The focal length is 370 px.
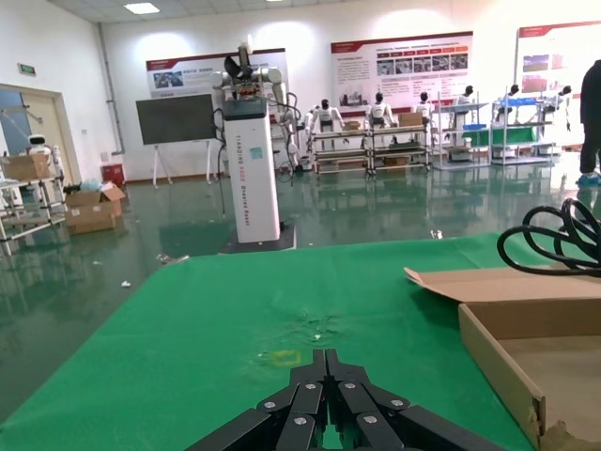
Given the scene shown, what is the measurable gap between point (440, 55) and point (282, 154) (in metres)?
3.257

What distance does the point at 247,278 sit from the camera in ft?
2.597

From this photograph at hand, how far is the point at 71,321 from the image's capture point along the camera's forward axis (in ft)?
7.696

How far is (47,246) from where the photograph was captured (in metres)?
3.793

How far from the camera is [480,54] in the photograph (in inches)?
245.42

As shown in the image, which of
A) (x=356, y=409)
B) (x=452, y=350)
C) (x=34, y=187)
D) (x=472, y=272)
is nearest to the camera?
(x=356, y=409)

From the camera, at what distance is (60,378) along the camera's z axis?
0.523 meters

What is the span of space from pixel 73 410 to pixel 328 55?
6789 mm

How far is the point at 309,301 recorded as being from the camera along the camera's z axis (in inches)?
26.72

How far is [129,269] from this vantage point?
3.102m

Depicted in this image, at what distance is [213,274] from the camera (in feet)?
2.718

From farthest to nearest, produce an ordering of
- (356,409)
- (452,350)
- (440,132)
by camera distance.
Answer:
(440,132) → (452,350) → (356,409)

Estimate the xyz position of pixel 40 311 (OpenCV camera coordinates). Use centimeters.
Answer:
(-176.4, 60.2, 250.1)

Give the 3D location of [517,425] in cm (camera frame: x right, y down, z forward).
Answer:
(22.3, 20.4, 37.0)

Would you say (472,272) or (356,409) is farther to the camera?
(472,272)

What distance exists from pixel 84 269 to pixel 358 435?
3.588 m

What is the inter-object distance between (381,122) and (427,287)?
5698mm

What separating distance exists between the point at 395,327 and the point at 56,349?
7.218 feet

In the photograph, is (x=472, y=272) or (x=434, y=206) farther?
(x=434, y=206)

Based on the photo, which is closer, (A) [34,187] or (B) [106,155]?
(A) [34,187]

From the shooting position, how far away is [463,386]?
0.437 m

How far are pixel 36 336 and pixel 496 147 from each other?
6.161m

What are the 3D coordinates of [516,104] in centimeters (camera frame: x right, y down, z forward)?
(334.8, -182.5, 560.1)
